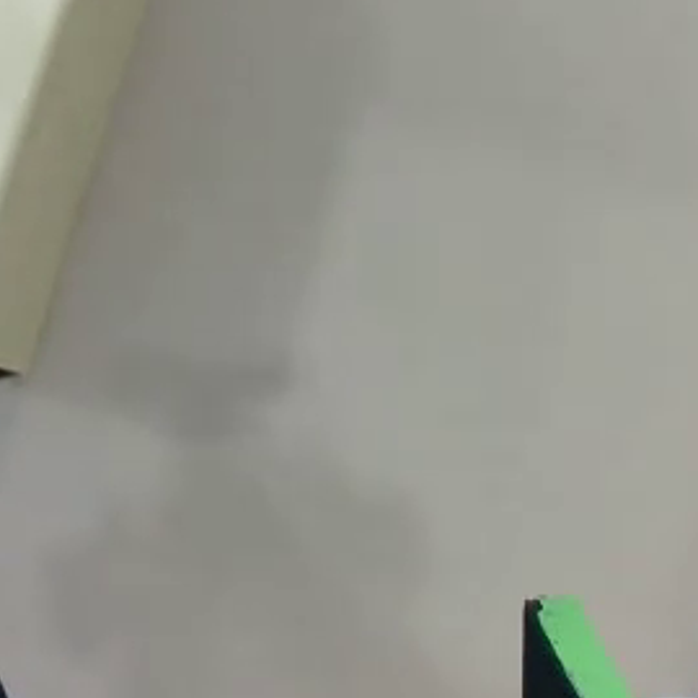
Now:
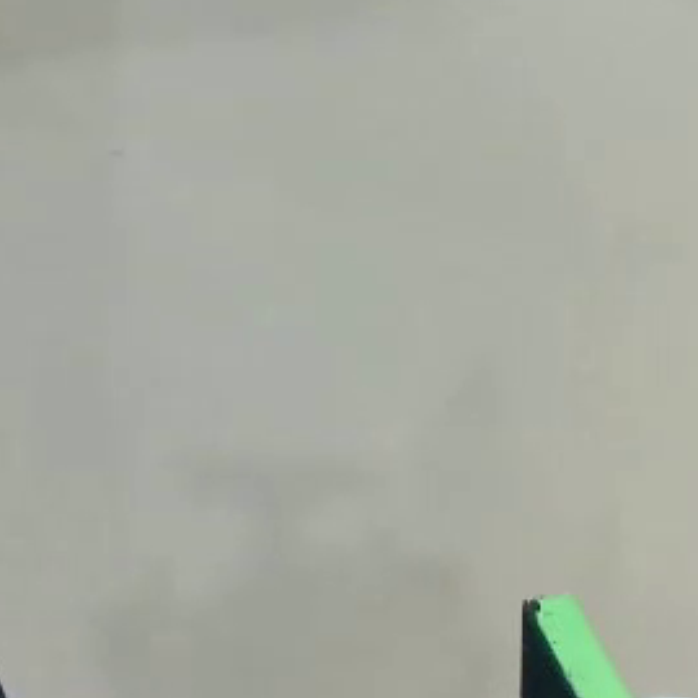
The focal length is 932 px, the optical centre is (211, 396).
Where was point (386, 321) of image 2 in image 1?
[270, 230]
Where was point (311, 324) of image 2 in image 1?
[192, 238]
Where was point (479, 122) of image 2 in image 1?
[357, 15]
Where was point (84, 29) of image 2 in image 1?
out of view
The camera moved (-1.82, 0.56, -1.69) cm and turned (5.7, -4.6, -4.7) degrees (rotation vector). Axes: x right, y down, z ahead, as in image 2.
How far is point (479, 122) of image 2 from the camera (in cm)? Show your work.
Same point in image 1: (357, 15)
Lens distortion: too large to triangulate
Estimated depth ≈ 44.5 cm
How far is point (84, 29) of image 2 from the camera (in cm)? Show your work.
Same point in image 1: out of view, so can't triangulate
Estimated depth ≈ 47.5 cm
